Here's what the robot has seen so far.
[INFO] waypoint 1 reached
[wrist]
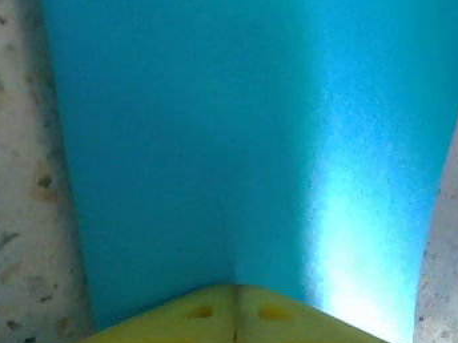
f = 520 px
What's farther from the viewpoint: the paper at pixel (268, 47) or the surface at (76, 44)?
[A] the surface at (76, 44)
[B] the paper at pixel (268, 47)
[B] the paper at pixel (268, 47)
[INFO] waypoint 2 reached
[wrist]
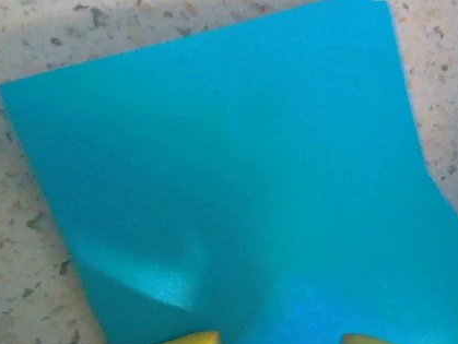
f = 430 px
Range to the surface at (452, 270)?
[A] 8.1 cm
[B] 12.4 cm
[B] 12.4 cm
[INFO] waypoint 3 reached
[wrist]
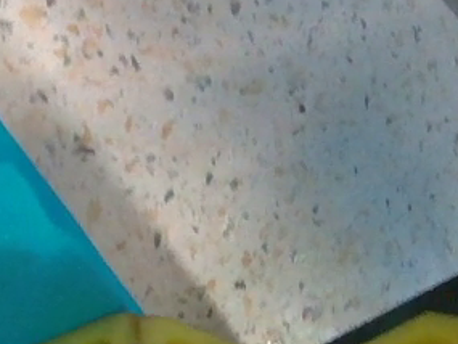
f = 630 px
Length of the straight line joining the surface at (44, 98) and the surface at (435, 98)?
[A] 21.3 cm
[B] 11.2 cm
[B] 11.2 cm
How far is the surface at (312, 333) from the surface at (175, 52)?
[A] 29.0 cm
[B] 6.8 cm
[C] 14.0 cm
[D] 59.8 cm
[B] 6.8 cm
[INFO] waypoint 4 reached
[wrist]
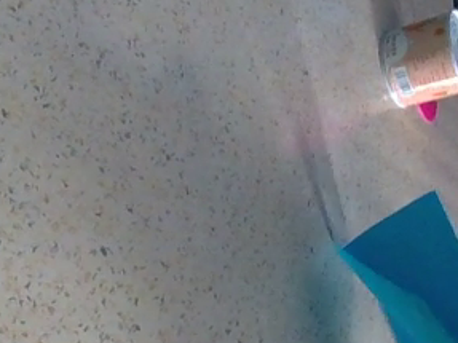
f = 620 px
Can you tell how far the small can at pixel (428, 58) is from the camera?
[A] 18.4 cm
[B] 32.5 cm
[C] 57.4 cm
[C] 57.4 cm
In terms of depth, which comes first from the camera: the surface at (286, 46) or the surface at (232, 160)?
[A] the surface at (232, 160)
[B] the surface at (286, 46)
[A] the surface at (232, 160)
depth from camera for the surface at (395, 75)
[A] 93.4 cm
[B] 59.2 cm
[B] 59.2 cm
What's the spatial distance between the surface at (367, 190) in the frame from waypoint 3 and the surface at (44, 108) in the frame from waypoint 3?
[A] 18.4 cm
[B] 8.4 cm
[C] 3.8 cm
[B] 8.4 cm
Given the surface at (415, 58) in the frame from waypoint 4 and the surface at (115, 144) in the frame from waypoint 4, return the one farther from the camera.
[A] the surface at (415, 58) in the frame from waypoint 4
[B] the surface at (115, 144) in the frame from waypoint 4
[A] the surface at (415, 58) in the frame from waypoint 4
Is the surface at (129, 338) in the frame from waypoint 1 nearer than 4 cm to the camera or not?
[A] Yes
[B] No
[B] No
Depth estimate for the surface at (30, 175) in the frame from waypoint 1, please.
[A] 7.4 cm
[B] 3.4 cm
[A] 7.4 cm
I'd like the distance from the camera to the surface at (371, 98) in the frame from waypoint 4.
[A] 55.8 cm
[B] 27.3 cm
[A] 55.8 cm
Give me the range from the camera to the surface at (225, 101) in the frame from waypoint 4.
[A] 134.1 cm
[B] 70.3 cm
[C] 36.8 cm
[C] 36.8 cm
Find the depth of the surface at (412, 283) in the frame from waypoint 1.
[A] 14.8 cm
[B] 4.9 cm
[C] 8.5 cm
[A] 14.8 cm
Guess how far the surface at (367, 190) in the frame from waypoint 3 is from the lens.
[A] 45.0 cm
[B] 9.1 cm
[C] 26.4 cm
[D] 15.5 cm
[D] 15.5 cm
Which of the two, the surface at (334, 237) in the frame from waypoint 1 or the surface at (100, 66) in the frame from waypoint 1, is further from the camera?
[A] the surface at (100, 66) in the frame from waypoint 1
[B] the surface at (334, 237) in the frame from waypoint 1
[B] the surface at (334, 237) in the frame from waypoint 1
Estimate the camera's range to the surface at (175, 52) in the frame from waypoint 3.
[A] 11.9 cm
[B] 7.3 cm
[A] 11.9 cm
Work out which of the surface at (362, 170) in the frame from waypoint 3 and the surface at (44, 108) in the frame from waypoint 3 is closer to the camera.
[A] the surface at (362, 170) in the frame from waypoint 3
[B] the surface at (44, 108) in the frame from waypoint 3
[B] the surface at (44, 108) in the frame from waypoint 3
